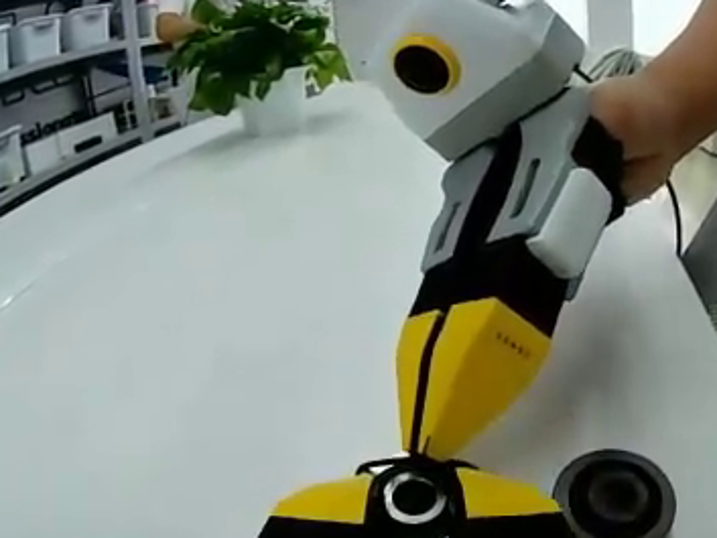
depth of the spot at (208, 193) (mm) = 518
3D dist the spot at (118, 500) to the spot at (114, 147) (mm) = 2488
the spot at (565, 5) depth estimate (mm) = 4107
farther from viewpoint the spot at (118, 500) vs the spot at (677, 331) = spot at (677, 331)
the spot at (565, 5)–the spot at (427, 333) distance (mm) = 5688
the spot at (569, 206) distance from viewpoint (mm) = 117
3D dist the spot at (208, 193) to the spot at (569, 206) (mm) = 482
